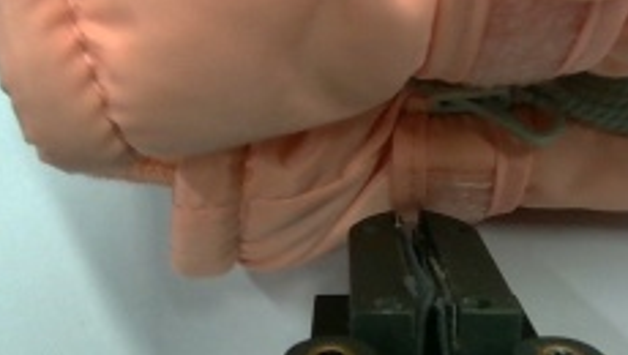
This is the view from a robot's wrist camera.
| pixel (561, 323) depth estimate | 113 millimetres |
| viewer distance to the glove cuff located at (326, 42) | 85 millimetres |
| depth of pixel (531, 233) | 108 millimetres |
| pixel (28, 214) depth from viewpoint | 153 millimetres |
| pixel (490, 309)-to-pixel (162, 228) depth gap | 72 millimetres |
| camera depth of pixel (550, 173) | 97 millimetres |
